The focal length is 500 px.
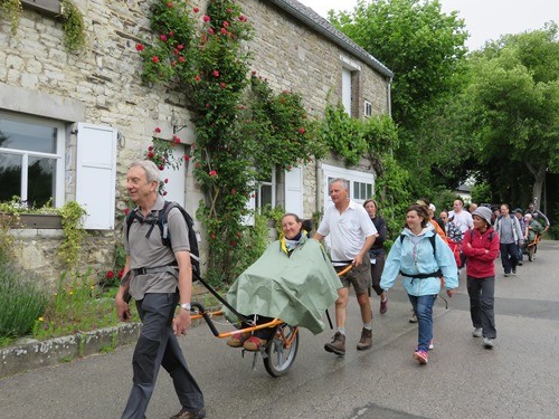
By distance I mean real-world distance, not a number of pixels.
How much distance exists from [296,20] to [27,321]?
1033 centimetres

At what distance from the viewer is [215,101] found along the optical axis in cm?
944

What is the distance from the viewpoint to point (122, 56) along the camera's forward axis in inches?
328

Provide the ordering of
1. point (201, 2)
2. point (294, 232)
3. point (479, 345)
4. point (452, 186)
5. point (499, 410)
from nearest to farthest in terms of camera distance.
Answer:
point (499, 410)
point (294, 232)
point (479, 345)
point (201, 2)
point (452, 186)

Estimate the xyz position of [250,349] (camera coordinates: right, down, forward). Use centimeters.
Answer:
(-25, 122, 437)

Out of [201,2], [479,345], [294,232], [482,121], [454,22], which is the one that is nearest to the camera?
[294,232]

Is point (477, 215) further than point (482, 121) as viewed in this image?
No

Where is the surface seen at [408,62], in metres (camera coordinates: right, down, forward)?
(6.21, -7.10, 24.07)

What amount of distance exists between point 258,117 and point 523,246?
9905 millimetres

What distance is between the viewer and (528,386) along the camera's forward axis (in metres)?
4.76

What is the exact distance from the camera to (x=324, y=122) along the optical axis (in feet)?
45.7

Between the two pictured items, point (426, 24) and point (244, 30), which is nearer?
point (244, 30)

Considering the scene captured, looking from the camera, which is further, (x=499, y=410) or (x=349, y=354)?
(x=349, y=354)

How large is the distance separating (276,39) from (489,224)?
768cm

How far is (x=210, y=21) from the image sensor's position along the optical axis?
1006 centimetres

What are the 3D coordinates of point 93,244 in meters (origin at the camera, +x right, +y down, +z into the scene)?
(-2.90, 0.54, 7.80)

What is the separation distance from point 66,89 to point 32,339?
3.96 m

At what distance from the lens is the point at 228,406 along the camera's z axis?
13.6 ft

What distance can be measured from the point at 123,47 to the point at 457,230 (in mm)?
7477

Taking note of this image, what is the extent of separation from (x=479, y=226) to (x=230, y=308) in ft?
12.4

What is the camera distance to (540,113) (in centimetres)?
2891

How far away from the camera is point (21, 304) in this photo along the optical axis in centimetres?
529

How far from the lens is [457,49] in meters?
24.0
